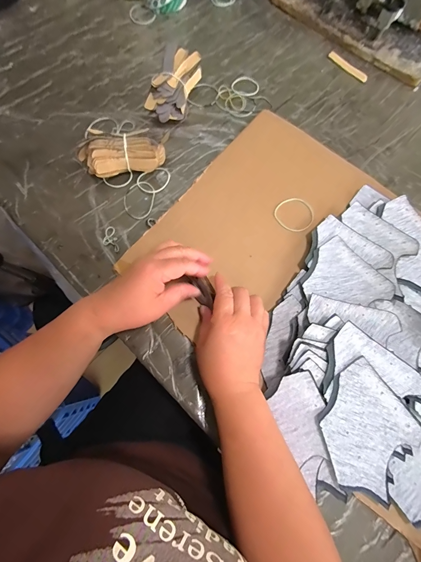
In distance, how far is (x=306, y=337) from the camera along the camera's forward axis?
13.29 inches

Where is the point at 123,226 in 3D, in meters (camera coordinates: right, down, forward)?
(-0.127, -0.080, 0.422)

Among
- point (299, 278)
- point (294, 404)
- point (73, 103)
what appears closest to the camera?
point (294, 404)

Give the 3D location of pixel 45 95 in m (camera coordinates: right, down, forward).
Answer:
(-0.286, -0.320, 0.499)

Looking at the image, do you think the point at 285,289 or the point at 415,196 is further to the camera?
the point at 415,196

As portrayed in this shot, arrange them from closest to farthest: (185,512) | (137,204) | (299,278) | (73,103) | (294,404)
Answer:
(185,512) < (294,404) < (299,278) < (137,204) < (73,103)

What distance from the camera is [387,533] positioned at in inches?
12.33

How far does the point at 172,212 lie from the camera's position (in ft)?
1.38

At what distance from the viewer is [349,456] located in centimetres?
31.4

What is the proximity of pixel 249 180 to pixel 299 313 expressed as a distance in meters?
0.21

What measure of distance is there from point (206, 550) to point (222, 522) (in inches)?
3.46

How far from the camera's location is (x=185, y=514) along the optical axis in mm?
245

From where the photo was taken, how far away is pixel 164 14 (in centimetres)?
56.5

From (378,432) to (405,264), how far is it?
0.21 metres

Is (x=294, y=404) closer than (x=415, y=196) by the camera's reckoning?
Yes

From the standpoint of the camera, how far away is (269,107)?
498mm

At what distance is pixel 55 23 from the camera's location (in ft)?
1.79

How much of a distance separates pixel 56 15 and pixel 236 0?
0.35 meters

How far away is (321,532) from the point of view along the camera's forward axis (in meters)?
0.26

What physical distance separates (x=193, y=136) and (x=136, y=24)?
0.29 meters

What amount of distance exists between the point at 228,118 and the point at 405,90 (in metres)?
0.32

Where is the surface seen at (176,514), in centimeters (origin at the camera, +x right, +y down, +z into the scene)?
(-2.8, 19.5, 24.1)

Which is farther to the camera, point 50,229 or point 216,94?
point 216,94
